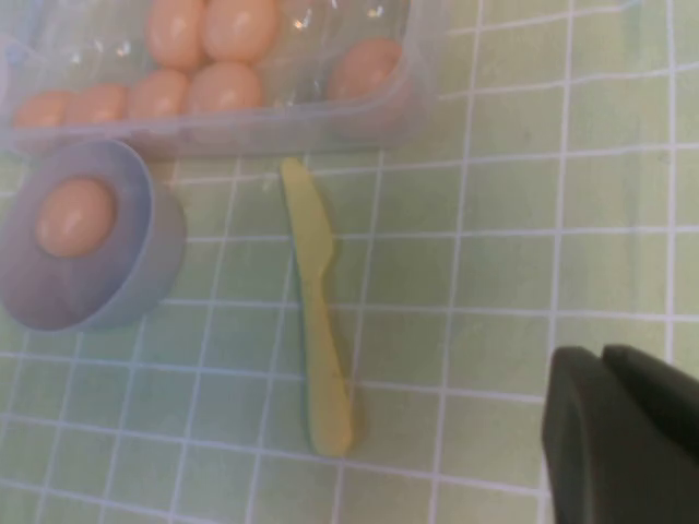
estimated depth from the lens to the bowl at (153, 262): 37.1 centimetres.
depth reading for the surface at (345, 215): 36.6 centimetres.
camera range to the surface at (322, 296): 35.5 centimetres.
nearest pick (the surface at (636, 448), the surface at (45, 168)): The surface at (636, 448).
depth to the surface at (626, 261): 29.6 centimetres.
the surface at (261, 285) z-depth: 37.6 centimetres.
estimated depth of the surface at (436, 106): 35.7 centimetres.
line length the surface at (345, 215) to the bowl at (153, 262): 11.1 centimetres.
